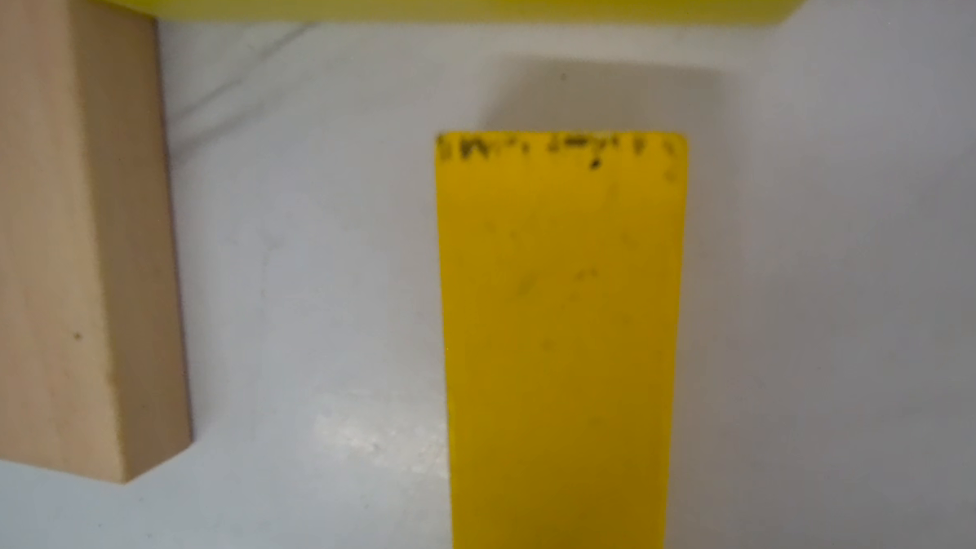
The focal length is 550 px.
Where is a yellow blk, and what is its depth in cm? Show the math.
Pixel: (559, 404)
Opposite edges: (449, 452), (669, 452)
Size in the image = 669 - 449 = 220 px
Physical size ≈ 2.9 cm
Depth = focal length * physical size / size in the image = 550 * 2.9 / 220 = 7.2 cm
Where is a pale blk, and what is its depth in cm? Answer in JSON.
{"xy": [33, 204], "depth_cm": 7.7}
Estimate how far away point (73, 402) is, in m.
0.09
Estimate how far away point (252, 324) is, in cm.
9.2
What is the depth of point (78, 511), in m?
0.11
